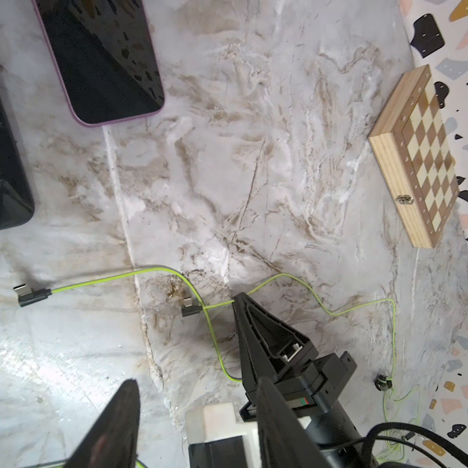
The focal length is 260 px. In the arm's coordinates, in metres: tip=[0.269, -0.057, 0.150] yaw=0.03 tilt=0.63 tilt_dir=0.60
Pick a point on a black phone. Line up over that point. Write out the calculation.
Black phone: at (98, 39)
Going straight down, the gripper lands at: (109, 289)
Gap right in the image ~ -0.001 m
Gap up in the image ~ 0.168 m
Image right, in the arm's axes = (cos(yaw), sin(yaw)) = (cos(0.03), sin(0.03)) = (1.000, 0.030)
Image up, in the arm's axes = (-sin(yaw), cos(yaw)) = (-0.030, 1.000)
Move = gap right * image right + gap up * image up = -0.001 * (1.000, 0.030) + 0.168 * (-0.030, 1.000) = (-0.006, 0.168) m
Goal = tip + move = (0.269, -0.057) + (-0.006, 0.168) = (0.263, 0.111) m
Length of the move = sqrt((-0.006)**2 + 0.168**2) = 0.168 m
Already lined up (within 0.02 m)? 0.168 >= 0.02, so no
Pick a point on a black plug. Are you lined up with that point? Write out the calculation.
Black plug: at (28, 296)
Going straight down, the gripper lands at: (109, 289)
Gap right in the image ~ -0.054 m
Gap up in the image ~ 0.007 m (as if seen from straight overhead; perspective puts the point's pixel below the landing spot)
Image right, in the arm's axes = (cos(yaw), sin(yaw)) = (cos(0.03), sin(0.03)) = (1.000, 0.030)
Image up, in the arm's axes = (-sin(yaw), cos(yaw)) = (-0.030, 1.000)
Move = gap right * image right + gap up * image up = -0.054 * (1.000, 0.030) + 0.007 * (-0.030, 1.000) = (-0.054, 0.005) m
Goal = tip + move = (0.269, -0.057) + (-0.054, 0.005) = (0.215, -0.052) m
Length of the move = sqrt((-0.054)**2 + 0.005**2) = 0.054 m
Lined up (within 0.02 m)? 0.054 >= 0.02, so no
